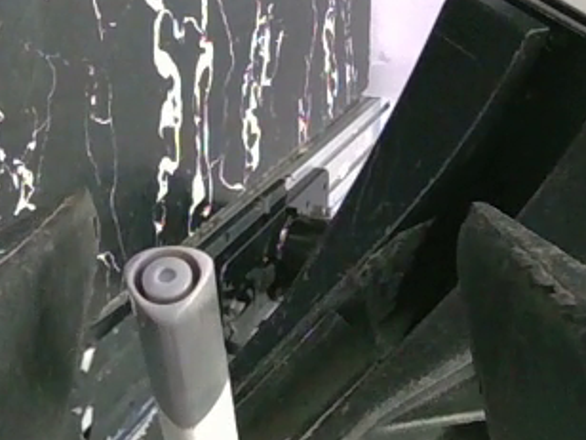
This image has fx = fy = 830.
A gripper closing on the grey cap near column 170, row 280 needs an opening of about 0.5 inches.
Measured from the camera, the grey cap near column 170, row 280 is 4.5 inches away.
